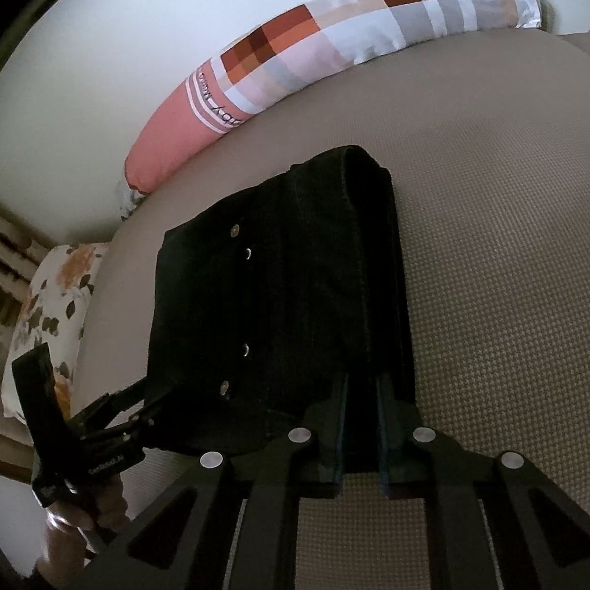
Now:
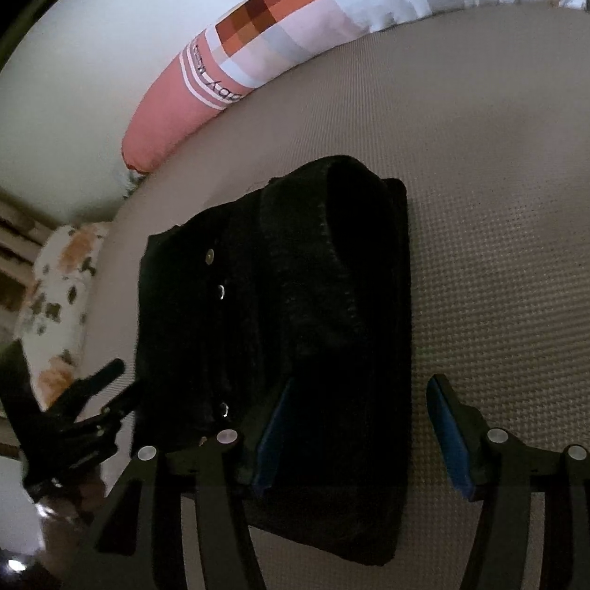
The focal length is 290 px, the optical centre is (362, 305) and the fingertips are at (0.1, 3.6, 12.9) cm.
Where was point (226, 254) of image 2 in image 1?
[252, 226]
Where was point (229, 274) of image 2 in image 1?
[257, 240]
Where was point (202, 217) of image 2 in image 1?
[223, 202]
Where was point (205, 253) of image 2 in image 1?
[230, 228]
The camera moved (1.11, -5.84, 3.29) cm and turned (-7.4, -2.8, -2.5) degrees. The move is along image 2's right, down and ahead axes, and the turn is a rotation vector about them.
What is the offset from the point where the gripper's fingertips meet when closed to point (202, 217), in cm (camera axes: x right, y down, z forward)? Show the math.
Same point in image 1: (223, 202)
Lens distortion: too large to triangulate
Depth by eye ≈ 16.2 cm
Right of the camera ≈ -10.5 cm
Down from the camera ≈ -5.8 cm
From the fingertips = (right, down, depth) - fingertips = (-10.5, -5.8, 16.2) - (0.1, 3.6, 12.9) = (-10.6, -9.4, 3.3) cm
Between the fingers? no
